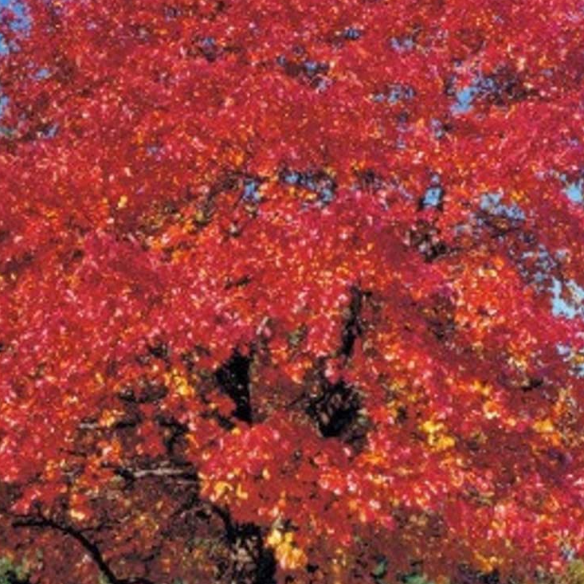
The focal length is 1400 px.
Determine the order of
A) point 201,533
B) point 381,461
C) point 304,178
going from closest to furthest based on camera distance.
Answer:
point 381,461 < point 304,178 < point 201,533

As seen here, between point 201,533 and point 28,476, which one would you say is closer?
point 28,476

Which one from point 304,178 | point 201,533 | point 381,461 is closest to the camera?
point 381,461

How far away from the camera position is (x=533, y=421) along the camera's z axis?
536 inches

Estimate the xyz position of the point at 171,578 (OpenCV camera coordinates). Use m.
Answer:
(-1.55, 3.69, 17.89)

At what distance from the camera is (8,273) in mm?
15124

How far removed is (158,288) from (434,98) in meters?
3.60

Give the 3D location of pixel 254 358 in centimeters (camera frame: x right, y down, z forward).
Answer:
(-42, 75, 1577)

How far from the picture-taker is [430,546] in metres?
15.8

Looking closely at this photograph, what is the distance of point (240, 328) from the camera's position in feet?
40.7

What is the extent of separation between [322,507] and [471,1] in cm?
557

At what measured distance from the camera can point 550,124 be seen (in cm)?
1359

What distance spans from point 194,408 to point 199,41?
4.17 metres

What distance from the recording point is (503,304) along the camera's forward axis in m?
12.6

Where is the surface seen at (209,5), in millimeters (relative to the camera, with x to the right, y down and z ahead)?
(-885, -3074, 15214)

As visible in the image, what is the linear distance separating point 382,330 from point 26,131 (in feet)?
17.6

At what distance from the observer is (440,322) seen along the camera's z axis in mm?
14101

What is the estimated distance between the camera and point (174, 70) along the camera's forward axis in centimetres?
1394

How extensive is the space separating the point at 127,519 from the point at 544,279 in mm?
5892

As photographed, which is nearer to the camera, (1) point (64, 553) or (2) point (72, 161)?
(2) point (72, 161)

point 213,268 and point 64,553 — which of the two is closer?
point 213,268

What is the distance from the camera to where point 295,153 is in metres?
13.2

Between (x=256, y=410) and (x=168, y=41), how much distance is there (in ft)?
14.6
